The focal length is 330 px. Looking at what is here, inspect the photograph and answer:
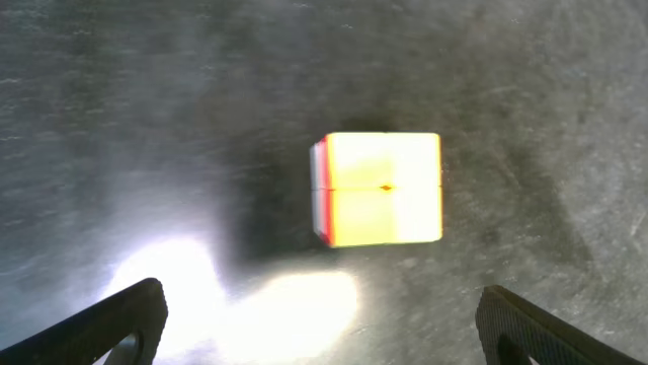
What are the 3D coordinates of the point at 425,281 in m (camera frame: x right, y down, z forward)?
(0.062, 0.057, 0.199)

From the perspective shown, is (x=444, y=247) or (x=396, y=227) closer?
(x=396, y=227)

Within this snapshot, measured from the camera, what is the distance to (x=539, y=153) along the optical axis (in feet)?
0.695

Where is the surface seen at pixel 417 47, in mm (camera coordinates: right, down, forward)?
(58, -84, 201)

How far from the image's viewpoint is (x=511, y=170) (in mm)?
209

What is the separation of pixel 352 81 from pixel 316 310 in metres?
0.134

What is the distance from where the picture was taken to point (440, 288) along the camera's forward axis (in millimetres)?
200

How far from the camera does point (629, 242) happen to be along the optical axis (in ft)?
0.724

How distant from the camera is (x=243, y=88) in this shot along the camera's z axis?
186 mm

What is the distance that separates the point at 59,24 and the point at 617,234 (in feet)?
1.171

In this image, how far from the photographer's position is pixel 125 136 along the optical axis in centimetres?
17.6

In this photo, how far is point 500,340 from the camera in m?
0.085

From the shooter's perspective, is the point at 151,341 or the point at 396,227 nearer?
the point at 151,341

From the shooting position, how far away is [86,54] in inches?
6.84

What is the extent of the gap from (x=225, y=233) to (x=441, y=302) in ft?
0.441

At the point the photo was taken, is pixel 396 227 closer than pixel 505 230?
Yes

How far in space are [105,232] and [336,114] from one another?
140 millimetres

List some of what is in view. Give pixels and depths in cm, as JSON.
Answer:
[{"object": "small cube", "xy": [383, 190], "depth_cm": 15.2}, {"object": "black tabletop", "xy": [152, 101], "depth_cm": 17.8}]
